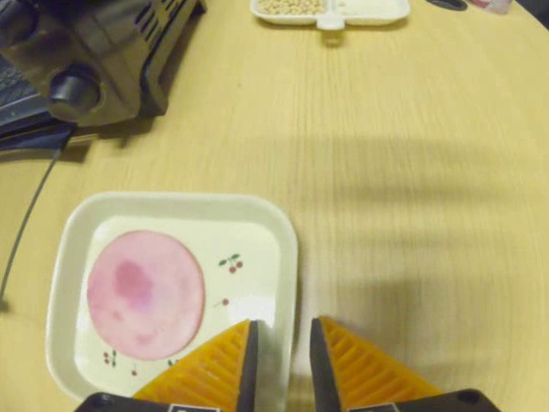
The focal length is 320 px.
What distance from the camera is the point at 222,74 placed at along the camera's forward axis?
0.235 meters

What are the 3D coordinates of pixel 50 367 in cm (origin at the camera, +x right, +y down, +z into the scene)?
(-13.6, 11.2, 13.1)

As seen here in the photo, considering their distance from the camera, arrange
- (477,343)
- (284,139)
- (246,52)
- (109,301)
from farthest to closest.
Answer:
(246,52) > (284,139) > (109,301) > (477,343)

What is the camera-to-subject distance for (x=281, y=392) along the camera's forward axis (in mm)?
123

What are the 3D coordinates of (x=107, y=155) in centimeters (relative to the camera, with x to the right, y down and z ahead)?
(-12.9, -4.4, 21.8)

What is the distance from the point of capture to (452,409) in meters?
0.057

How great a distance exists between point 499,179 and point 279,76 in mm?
178

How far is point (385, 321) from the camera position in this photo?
0.139 m

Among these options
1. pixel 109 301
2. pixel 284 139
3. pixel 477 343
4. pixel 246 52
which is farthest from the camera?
pixel 246 52

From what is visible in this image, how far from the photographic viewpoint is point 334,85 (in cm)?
21.1

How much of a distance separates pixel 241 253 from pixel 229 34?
0.241m

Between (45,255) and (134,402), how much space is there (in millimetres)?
182

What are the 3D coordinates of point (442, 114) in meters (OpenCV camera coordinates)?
(0.115, -0.071, 0.186)

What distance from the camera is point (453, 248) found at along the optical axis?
148 mm

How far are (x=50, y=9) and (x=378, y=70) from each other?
22.7cm

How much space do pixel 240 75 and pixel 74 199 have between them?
17.0cm

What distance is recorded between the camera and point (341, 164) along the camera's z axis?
18.2 centimetres

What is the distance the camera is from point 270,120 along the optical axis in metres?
0.205

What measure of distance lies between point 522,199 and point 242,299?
0.180 m

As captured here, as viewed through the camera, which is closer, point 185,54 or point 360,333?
point 360,333

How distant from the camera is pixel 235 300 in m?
0.156

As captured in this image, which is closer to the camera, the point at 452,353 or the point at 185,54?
the point at 452,353
